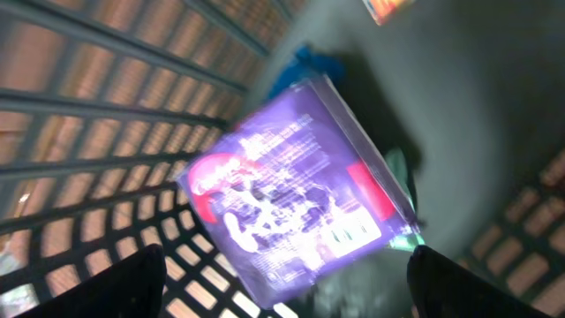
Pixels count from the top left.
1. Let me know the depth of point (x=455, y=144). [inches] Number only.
9.3
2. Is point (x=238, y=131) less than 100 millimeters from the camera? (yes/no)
No
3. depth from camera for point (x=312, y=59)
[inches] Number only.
9.7
